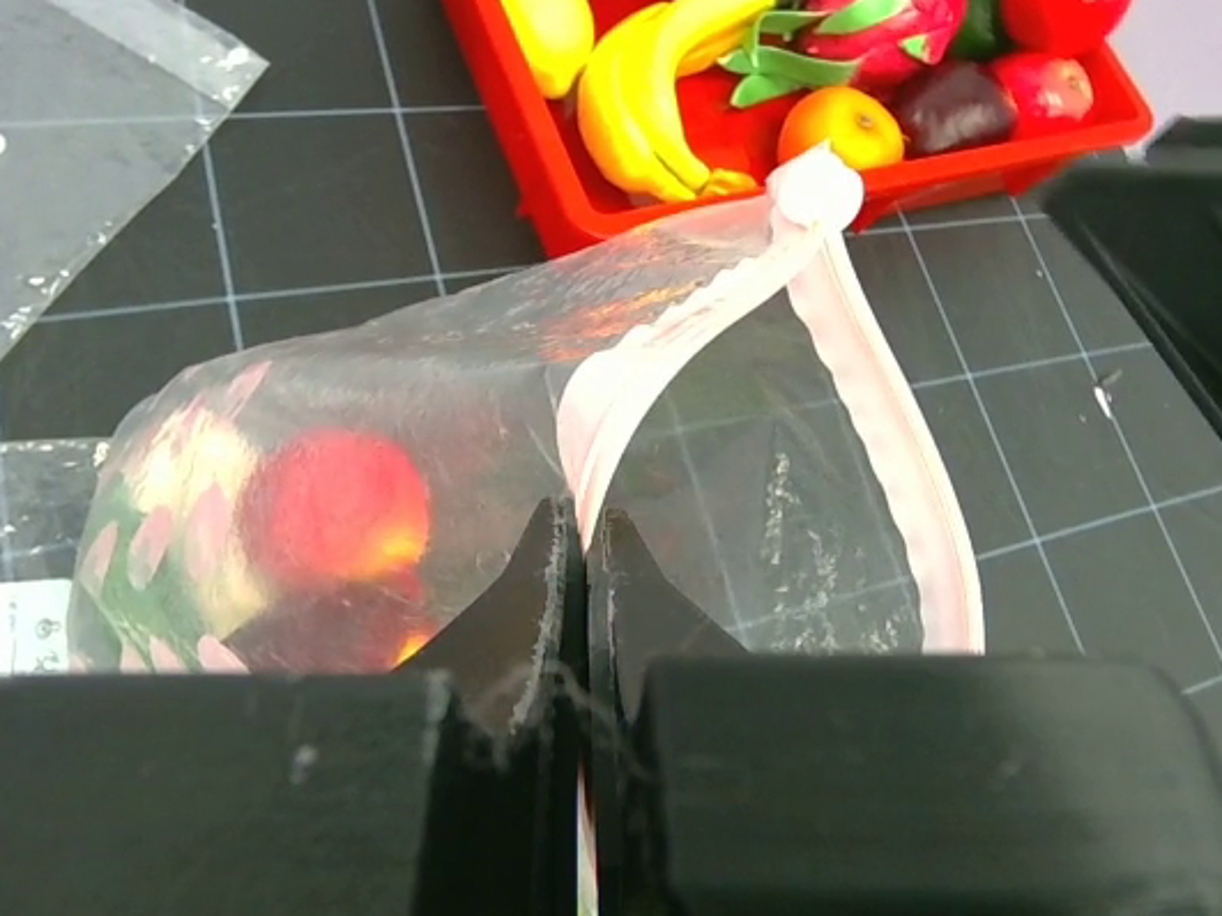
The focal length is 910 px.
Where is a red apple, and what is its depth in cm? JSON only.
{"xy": [1050, 88], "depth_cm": 58.2}
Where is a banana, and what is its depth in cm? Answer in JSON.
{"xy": [615, 141], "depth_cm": 48.2}
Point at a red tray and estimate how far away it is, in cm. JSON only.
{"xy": [574, 208], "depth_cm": 42.4}
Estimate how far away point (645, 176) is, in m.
0.486
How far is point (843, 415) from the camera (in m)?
0.203
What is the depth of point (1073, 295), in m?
0.624
